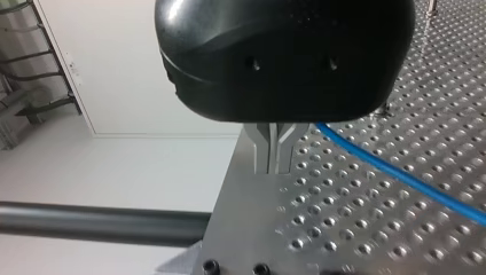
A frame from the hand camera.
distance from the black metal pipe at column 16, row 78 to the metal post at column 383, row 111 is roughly 190.8 centimetres
